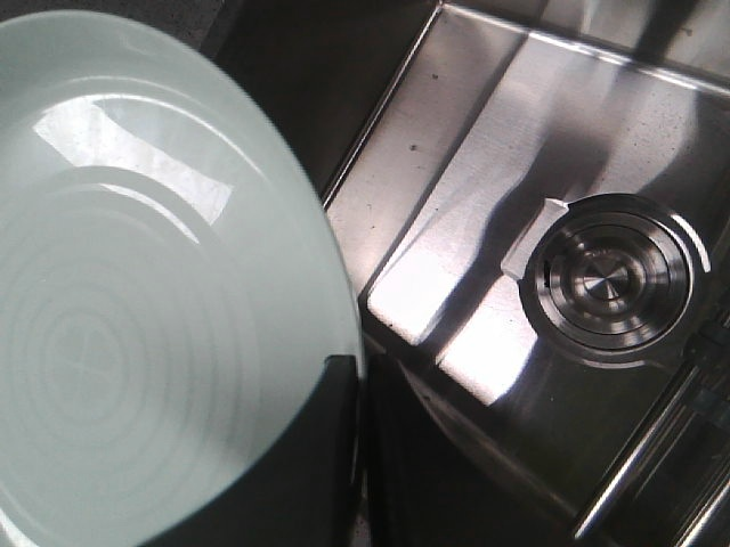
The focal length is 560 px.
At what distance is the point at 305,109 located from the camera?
0.52 meters

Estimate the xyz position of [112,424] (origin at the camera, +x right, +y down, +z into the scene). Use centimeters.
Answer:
(-7.5, 5.0, 16.5)

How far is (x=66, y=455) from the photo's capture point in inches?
6.60

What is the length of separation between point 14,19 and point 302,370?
113 millimetres

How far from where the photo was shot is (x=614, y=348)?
0.44m

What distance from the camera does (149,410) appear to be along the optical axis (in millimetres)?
162

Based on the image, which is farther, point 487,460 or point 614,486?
point 487,460

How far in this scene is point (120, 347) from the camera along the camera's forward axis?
164 millimetres

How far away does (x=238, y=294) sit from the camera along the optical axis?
0.500 ft

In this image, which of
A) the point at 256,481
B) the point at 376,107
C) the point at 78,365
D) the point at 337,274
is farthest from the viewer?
the point at 376,107

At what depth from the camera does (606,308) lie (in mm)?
451

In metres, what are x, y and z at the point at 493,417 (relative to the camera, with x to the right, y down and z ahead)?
(0.107, 0.138, 0.479)

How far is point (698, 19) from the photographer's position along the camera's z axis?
37.1 centimetres

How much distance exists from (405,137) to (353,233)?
0.11m

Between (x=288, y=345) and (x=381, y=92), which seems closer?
(x=288, y=345)

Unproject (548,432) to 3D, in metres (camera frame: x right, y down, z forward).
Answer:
(0.144, 0.142, 0.451)

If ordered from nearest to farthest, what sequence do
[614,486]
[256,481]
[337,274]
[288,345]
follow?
[256,481] → [337,274] → [288,345] → [614,486]

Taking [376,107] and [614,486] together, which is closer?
[614,486]

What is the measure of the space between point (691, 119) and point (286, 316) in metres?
0.42

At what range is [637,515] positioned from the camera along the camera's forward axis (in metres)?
0.41

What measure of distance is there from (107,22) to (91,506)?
5.23 inches

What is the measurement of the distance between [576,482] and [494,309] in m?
0.15

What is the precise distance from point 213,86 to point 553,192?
41.5 cm
